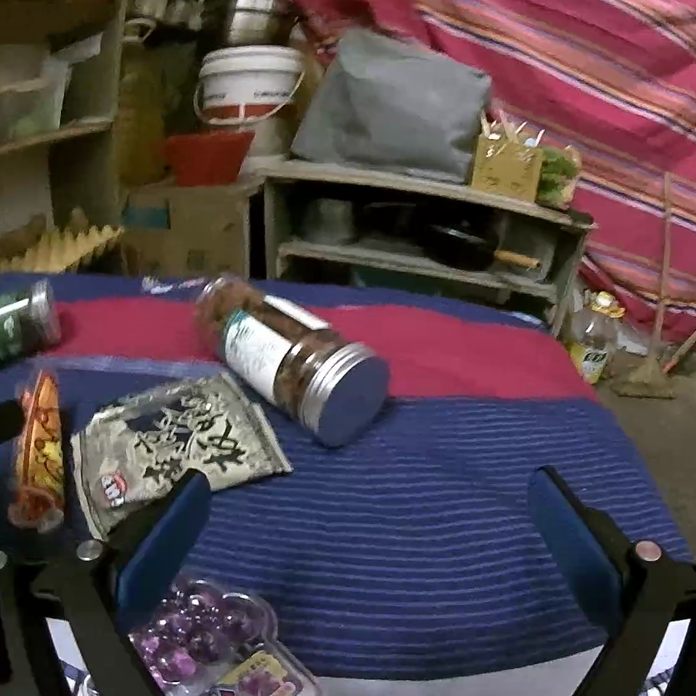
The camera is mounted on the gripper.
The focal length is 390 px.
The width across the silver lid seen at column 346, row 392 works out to 0.05 metres.
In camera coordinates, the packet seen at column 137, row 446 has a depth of 0.18 metres.
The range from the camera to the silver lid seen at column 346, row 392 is 0.20 metres.
